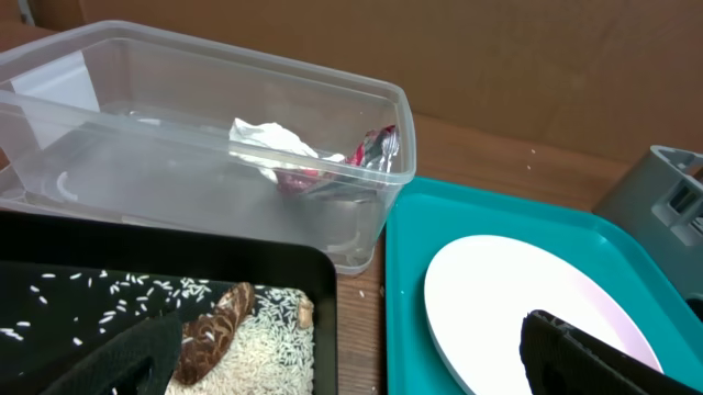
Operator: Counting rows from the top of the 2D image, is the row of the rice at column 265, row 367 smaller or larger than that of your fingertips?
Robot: Larger
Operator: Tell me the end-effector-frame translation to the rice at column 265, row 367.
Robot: 2.2 in to the left, then 4.8 in down, then 3.3 in forward
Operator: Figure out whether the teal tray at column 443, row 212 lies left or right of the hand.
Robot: Right
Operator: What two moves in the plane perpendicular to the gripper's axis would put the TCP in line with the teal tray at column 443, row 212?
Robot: 4.0 in to the right, then 4.7 in down
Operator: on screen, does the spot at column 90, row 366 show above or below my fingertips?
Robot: Below
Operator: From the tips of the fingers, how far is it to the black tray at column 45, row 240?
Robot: 9.9 in
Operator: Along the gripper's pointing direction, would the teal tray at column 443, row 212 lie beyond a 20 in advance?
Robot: No
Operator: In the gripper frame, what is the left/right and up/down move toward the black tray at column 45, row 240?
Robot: 8.2 in to the left, then 2.3 in down
